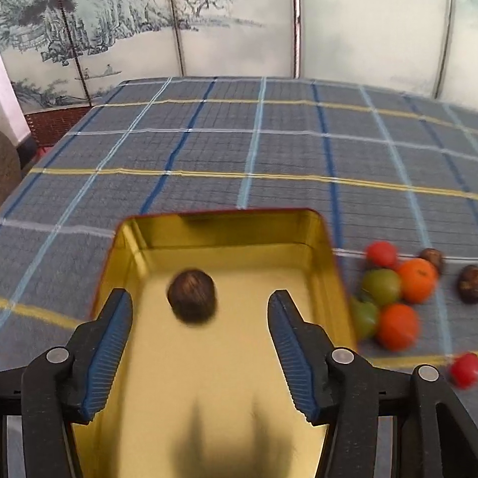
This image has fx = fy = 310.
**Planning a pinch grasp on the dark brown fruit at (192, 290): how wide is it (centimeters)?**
3.9cm.

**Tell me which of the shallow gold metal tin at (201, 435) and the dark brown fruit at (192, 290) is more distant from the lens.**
The dark brown fruit.

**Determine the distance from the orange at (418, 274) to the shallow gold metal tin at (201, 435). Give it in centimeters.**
21.3cm.

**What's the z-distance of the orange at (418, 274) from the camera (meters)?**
0.208m.

